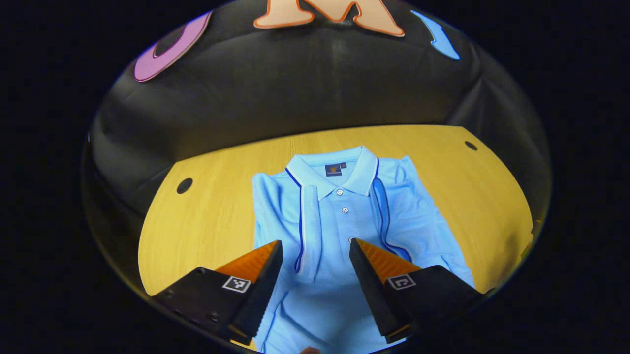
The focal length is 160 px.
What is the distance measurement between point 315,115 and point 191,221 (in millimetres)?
353

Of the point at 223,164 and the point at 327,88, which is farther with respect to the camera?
the point at 223,164

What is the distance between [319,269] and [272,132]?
0.322 meters

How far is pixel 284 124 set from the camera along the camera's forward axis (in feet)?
1.073

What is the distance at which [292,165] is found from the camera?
27.3 cm

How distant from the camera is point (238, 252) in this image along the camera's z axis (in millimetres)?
175

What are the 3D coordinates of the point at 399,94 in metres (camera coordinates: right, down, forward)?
(0.204, -0.234, 0.283)

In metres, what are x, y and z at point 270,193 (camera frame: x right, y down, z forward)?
(-0.065, 0.023, 0.224)

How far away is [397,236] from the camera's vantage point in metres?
0.163

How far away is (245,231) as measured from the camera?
0.200 m

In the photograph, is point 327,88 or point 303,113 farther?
point 303,113

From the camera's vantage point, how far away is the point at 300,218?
0.203m

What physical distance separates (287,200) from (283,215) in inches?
1.09

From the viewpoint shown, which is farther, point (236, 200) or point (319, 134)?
point (319, 134)

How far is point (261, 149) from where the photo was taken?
33.6 centimetres

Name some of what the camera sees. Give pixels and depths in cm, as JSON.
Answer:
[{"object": "yellow wooden table", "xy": [212, 216], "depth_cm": 21.8}, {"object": "light blue polo shirt", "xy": [339, 231], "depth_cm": 18.7}]

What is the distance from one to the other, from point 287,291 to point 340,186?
0.596ft

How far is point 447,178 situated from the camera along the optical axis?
0.229 m
